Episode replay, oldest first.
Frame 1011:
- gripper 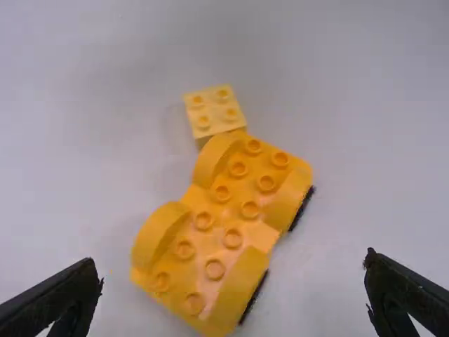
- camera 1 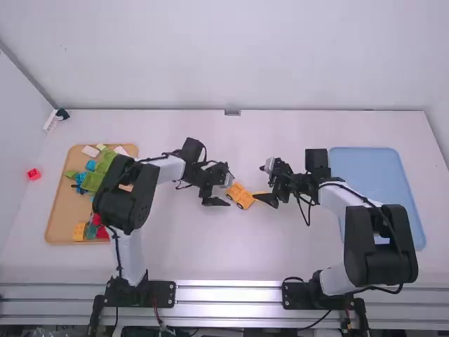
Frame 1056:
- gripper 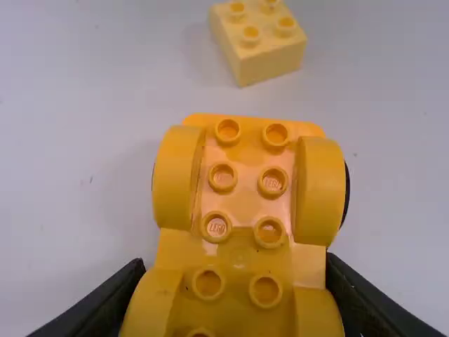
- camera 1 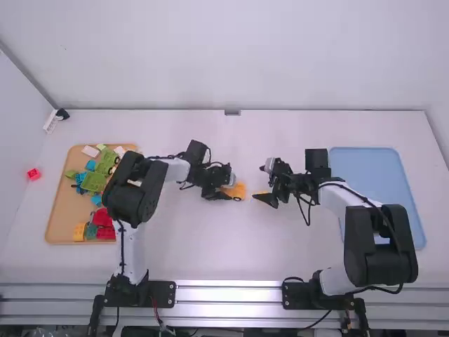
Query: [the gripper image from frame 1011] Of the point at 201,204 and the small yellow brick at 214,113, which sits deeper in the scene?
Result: The small yellow brick at 214,113.
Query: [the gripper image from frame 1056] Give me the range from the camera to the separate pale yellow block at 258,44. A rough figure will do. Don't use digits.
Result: Five inches.
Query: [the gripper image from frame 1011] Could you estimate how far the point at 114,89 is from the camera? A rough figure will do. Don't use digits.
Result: Eight inches.
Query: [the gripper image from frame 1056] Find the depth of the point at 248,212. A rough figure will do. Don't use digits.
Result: Three inches.
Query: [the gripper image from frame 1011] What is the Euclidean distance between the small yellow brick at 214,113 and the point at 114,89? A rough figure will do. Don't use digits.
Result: Four inches.
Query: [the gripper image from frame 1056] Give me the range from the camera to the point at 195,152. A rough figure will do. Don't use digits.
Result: Three inches.
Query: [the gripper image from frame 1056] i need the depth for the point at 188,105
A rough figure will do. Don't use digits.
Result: Five inches.
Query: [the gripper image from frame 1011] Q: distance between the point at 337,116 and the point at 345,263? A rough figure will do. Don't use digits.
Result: Four inches.
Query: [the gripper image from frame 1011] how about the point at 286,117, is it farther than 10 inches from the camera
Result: No.
